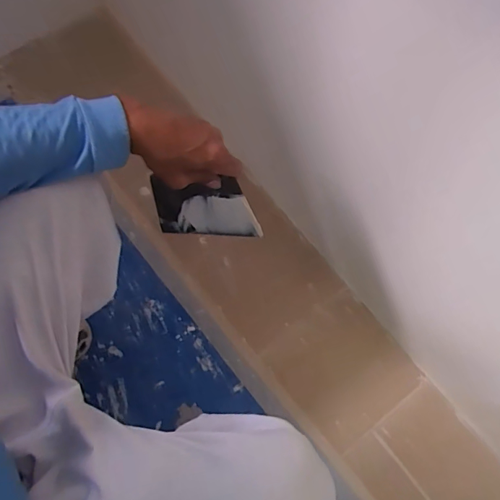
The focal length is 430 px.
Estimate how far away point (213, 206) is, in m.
0.547
